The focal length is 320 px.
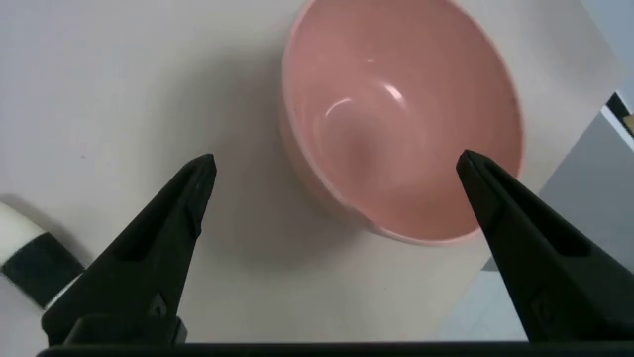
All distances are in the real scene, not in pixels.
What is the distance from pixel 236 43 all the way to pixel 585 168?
51.9 cm

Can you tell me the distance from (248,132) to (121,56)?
8.8 centimetres

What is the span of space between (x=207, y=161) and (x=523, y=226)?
0.105 m

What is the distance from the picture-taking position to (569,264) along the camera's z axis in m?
0.077

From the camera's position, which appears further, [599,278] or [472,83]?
[472,83]

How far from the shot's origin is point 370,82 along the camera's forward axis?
0.781 feet

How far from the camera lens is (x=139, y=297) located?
0.070 meters

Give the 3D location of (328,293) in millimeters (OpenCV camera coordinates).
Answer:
(9, 72, 211)

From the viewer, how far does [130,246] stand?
3.24 inches

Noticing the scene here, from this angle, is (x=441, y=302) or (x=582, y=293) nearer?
(x=582, y=293)

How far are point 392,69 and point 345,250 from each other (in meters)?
0.132

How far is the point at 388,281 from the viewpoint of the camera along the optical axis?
0.228 m

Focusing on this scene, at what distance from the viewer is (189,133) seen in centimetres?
20.2

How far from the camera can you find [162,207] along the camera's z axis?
0.313ft

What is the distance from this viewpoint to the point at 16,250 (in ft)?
0.490

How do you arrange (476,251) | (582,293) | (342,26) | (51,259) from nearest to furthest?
(582,293), (51,259), (342,26), (476,251)

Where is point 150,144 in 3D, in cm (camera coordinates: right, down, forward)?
(-9.8, -2.3, 19.3)

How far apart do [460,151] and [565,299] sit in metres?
0.152

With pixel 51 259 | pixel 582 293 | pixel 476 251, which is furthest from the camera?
pixel 476 251

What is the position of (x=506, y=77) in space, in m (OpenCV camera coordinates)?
(0.116, -0.063, 0.193)

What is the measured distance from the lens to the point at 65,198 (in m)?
0.173

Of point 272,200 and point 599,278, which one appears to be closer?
point 599,278

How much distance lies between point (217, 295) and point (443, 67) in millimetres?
204
